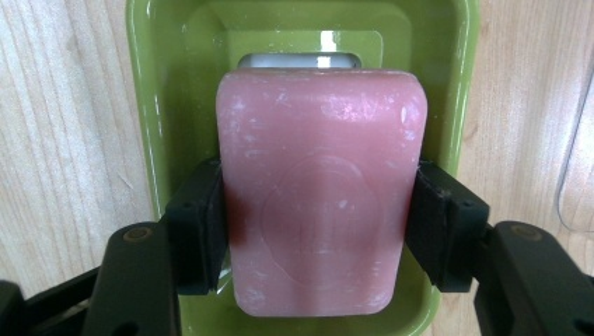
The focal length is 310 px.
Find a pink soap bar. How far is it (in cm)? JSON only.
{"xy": [320, 128], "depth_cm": 6.5}
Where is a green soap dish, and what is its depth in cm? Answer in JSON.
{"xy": [192, 37], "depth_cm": 9.1}
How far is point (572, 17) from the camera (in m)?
0.12
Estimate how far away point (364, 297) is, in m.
0.08
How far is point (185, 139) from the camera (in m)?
0.09
